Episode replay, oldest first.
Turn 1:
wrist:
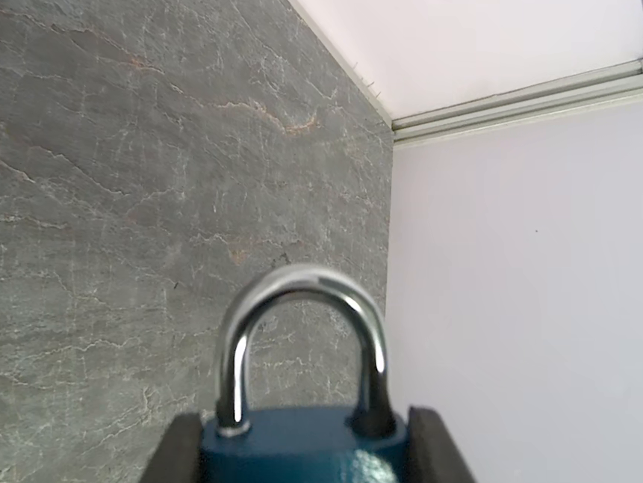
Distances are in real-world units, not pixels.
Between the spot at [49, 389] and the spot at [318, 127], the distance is 15.7 inches.
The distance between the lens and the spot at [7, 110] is 11.5 inches.
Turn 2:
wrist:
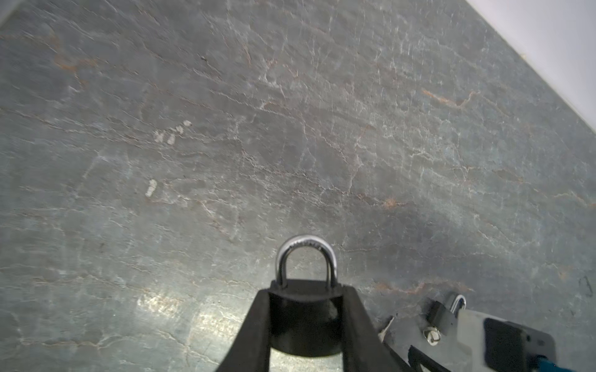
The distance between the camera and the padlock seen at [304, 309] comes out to 3.1 inches.
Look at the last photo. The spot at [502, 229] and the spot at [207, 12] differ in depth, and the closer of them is the spot at [207, 12].
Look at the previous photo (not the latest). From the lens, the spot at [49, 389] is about 12.4 inches away.
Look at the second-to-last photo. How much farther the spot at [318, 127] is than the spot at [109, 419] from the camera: 10.3 inches.
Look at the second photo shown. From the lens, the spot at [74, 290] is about 7.1 inches away.
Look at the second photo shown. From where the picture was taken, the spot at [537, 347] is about 5.8 inches away.
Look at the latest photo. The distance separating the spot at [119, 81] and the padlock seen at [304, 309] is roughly 10.0 inches.
